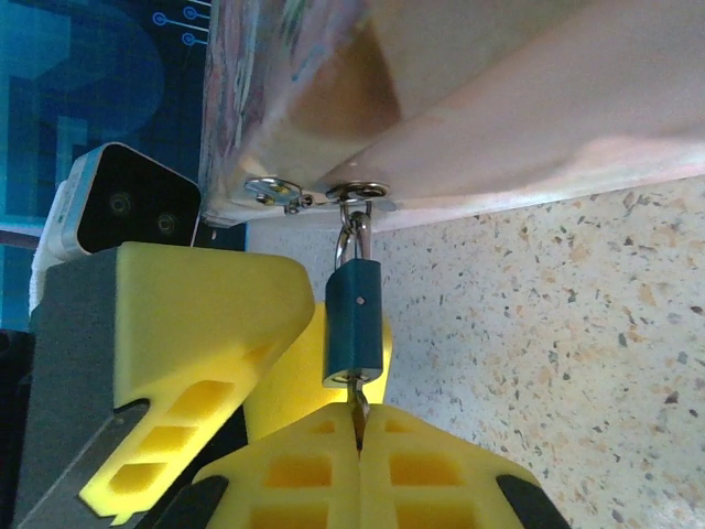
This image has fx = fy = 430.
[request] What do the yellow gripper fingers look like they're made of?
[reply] They look like molded plastic or rubber.
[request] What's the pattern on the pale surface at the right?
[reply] Speckled with brown and grey flecks
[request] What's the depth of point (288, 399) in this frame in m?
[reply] 0.121
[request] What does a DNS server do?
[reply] It translates domain names into IP addresses.
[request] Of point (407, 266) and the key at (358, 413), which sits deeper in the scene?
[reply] point (407, 266)
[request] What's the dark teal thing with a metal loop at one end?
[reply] A padlock
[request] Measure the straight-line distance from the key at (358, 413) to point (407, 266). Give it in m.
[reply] 0.113
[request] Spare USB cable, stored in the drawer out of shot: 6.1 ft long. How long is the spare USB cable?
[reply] 6.1 ft
